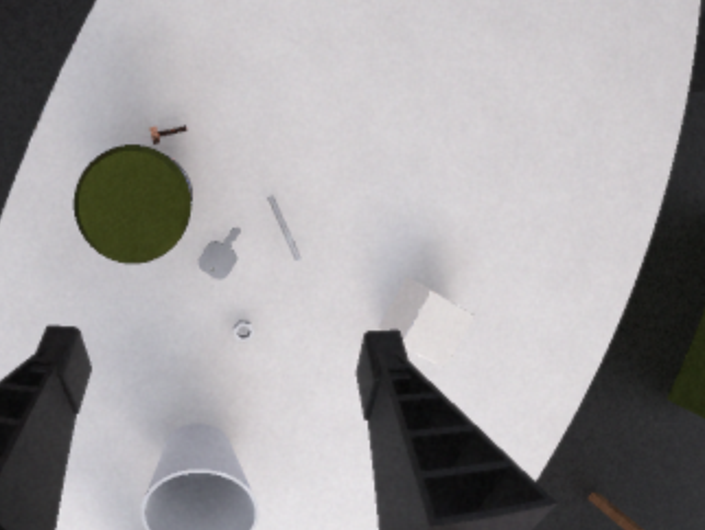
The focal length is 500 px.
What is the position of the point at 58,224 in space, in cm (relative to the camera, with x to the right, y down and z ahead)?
(-23.9, -3.1, 36.0)

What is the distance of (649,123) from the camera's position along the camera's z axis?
0.53 metres

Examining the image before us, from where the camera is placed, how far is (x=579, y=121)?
49.4cm

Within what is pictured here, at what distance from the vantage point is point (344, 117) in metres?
0.42

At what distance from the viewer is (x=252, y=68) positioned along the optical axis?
0.39 meters

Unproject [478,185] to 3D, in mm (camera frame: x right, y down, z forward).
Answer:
(121, -73, 467)

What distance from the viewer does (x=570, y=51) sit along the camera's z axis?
47.8 centimetres

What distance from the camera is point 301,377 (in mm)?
448

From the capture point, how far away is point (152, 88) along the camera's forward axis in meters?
0.36

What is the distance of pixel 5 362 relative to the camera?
1.195 feet
